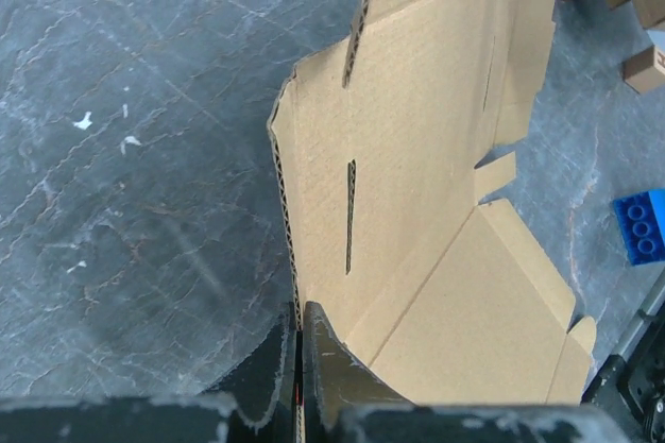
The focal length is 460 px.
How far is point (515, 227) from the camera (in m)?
0.361
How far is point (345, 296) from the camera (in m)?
0.194
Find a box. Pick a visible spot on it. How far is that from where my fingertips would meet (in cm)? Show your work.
Where the fingertips would meet: pixel (300, 313), depth ~ 14.9 cm
Box: pixel (648, 66), depth ~ 46.4 cm
Ahead = object depth - fingertip depth = 46.4 - 14.9 = 31.5 cm
Right of the fingertips ~ 35.1 cm
Down from the fingertips ~ -21.3 cm
Straight-line distance = sqrt(ahead**2 + right**2 + down**2) = sqrt(31.5**2 + 35.1**2 + (-21.3)**2) = 51.7 cm
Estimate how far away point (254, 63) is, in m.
0.291
